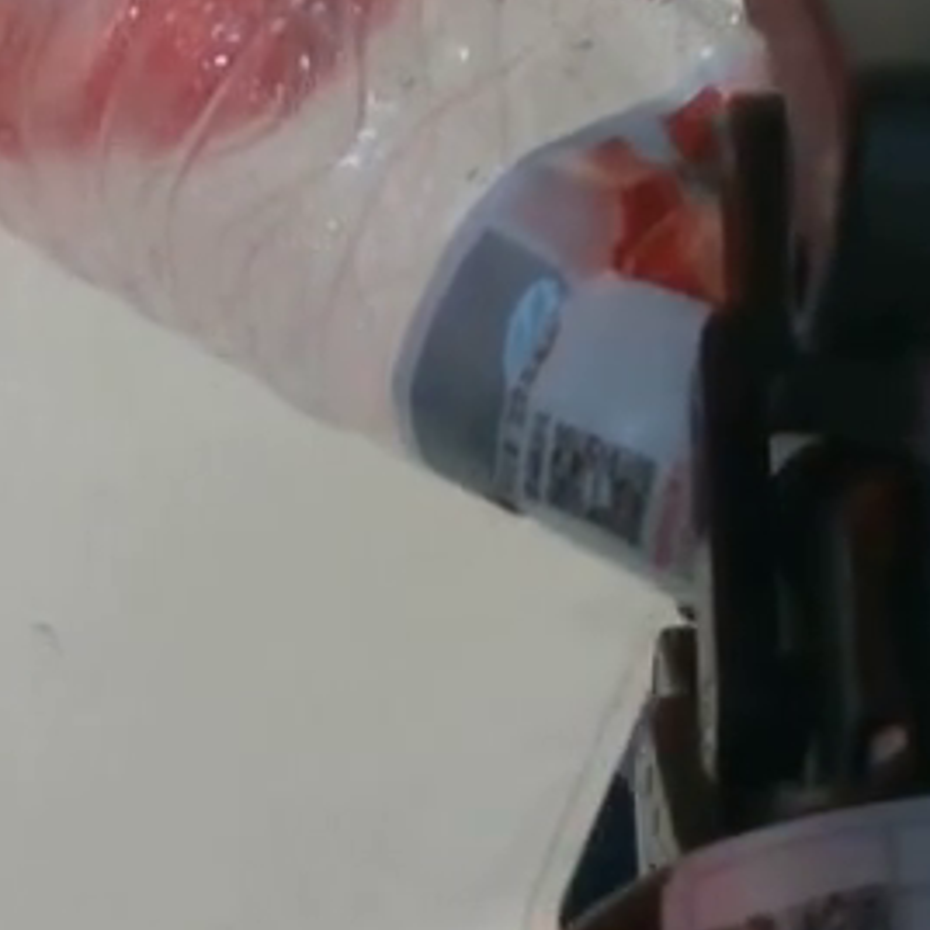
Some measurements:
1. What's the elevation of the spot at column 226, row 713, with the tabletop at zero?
roughly 0.0 centimeters
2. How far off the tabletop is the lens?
roughly 37.9 centimeters
